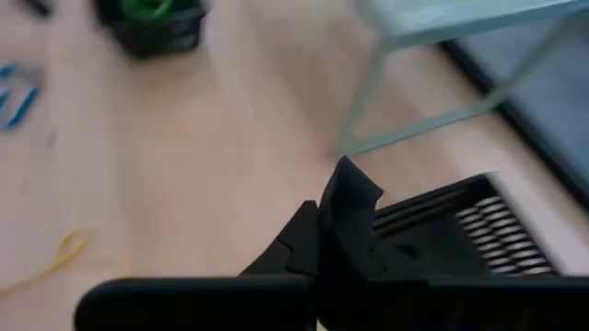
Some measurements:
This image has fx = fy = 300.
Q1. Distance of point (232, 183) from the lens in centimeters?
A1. 28.3 cm or so.

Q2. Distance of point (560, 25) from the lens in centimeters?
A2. 28.4 cm or so.

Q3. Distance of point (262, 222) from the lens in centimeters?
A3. 26.9 cm or so.

